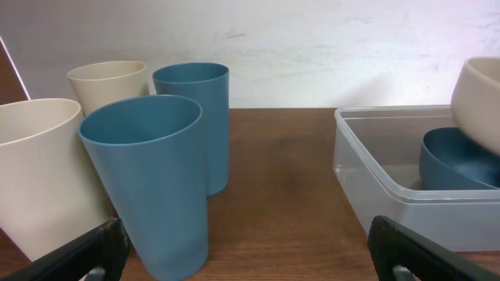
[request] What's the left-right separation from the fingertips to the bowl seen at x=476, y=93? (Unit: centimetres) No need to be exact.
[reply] Right: 22 cm
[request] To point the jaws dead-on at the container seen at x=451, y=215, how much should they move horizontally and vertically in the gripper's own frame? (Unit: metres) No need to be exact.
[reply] Right: 0.19 m, down: 0.09 m
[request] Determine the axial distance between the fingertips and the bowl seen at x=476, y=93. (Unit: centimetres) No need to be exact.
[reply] About 17 cm
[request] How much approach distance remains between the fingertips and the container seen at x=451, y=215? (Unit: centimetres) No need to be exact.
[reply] About 11 cm
